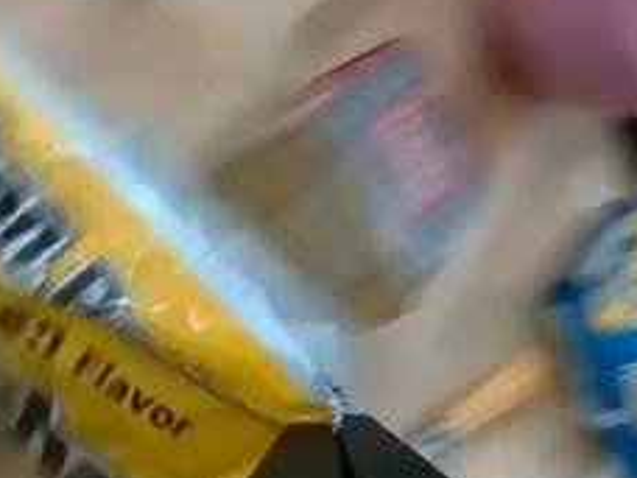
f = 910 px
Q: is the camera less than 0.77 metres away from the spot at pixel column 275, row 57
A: Yes.
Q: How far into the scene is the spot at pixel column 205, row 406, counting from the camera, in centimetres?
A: Roughly 11.0 centimetres.
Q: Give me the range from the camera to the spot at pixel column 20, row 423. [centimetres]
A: I'd say 12.0 centimetres.
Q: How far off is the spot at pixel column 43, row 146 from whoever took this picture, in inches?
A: Approximately 5.2 inches.
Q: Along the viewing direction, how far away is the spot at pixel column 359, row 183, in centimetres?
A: It's 26.2 centimetres away.
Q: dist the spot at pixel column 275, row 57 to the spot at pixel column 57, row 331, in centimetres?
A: Estimated: 22.4 centimetres.
